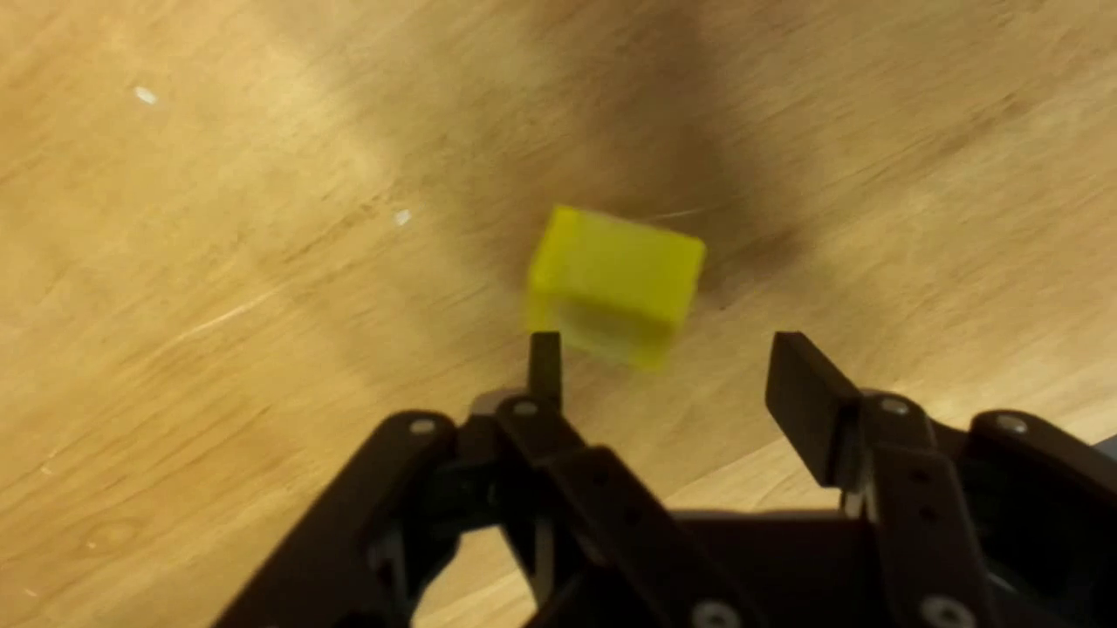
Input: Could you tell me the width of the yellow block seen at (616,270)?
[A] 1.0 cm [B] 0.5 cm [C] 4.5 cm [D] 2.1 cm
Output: C
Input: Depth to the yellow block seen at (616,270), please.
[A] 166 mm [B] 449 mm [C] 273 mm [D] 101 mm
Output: A
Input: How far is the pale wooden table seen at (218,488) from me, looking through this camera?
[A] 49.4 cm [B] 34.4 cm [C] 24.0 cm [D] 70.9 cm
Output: C
